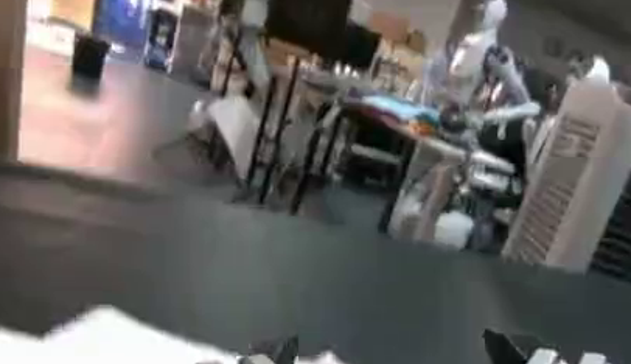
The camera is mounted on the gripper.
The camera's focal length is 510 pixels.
[request] Okay, pixel (513, 125) versus pixel (563, 241): which one's closer to the camera? Return JSON.
[reply] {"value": "pixel (563, 241)"}
[request] Under 0.2m from the camera, pixel (25, 304)? Return JSON.
[reply] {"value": false}
[request] what is distance of pixel (373, 343) to the camera
[m] Return JSON.
[reply] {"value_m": 0.42}
[request] Seen from the camera, which is farther off, pixel (555, 229) or pixel (370, 171)? Return JSON.
[reply] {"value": "pixel (370, 171)"}
[request] What depth would a depth sensor at the camera report for pixel (361, 137) (m)? Return JSON.
[reply] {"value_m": 4.35}
[request] What is the direct line distance between pixel (25, 304) and pixel (555, 229) (m)? Return JSON.
[reply] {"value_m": 1.41}
[request] I'd like to know the distance between pixel (563, 241) and pixel (373, 343). [m] Return JSON.
[reply] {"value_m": 1.15}
